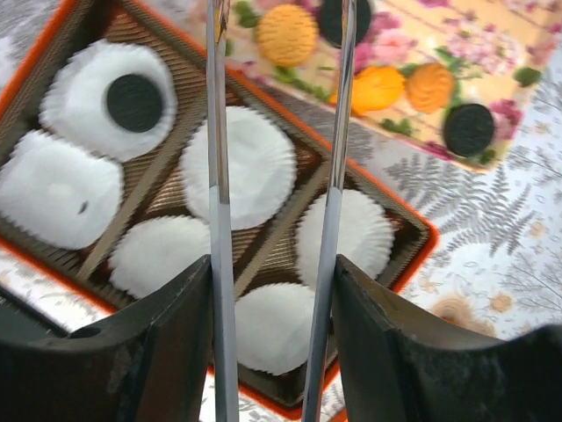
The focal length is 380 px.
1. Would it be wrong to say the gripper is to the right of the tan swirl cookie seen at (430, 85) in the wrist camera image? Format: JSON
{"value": "yes"}
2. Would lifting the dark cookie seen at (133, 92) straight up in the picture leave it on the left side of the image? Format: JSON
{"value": "yes"}
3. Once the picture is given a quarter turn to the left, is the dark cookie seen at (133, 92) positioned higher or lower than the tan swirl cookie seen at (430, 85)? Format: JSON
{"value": "lower"}
